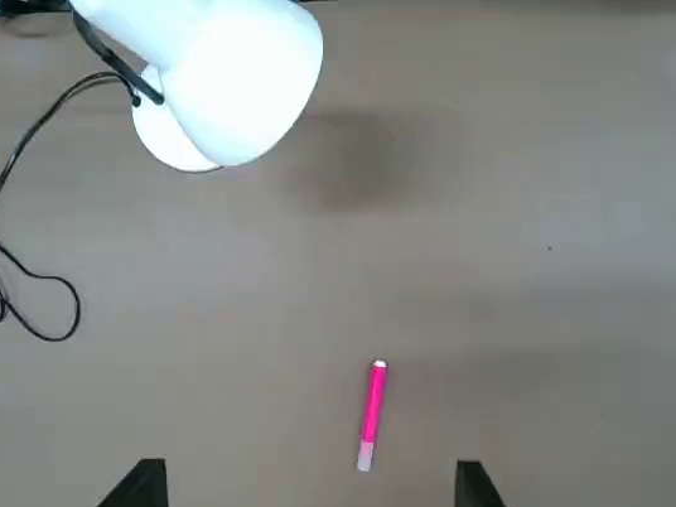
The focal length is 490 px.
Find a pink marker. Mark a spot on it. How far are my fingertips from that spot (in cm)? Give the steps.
Where the fingertips would meet: pixel (314, 468), depth: about 15.6 cm
Pink marker: pixel (372, 414), depth: about 57.6 cm
Ahead = object depth - fingertip depth = 57.6 - 15.6 = 42.0 cm
Right of the fingertips: about 4.6 cm
Down from the fingertips: about 7.2 cm
Straight-line distance = sqrt(ahead^2 + right^2 + down^2) = sqrt(42.0^2 + 4.6^2 + 7.2^2) = 42.9 cm
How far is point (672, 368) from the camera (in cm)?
58.8
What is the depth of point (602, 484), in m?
0.596
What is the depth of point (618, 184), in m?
0.573
